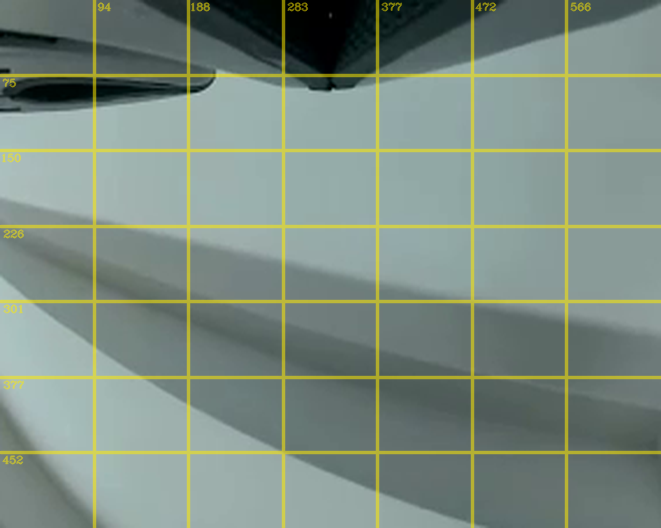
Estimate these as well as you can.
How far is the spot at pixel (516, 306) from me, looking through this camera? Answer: 34.1 cm
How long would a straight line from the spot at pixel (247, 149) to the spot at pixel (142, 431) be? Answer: 47.6 cm
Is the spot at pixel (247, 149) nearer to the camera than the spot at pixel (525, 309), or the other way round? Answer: the spot at pixel (525, 309)
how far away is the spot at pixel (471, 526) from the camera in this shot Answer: 26.0 cm
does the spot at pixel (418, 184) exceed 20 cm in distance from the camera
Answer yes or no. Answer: yes
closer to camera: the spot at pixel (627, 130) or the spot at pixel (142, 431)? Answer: the spot at pixel (627, 130)
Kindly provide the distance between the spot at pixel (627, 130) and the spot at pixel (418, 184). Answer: 21.0 cm
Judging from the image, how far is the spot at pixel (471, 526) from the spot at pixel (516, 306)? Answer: 22.1 cm
